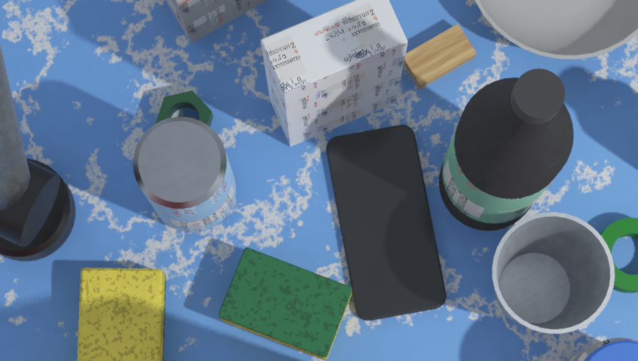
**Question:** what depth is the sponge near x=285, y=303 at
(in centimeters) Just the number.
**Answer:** 117.0

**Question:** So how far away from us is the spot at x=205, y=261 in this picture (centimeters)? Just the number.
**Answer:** 121.0

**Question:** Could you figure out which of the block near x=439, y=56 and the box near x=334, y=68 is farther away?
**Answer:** block

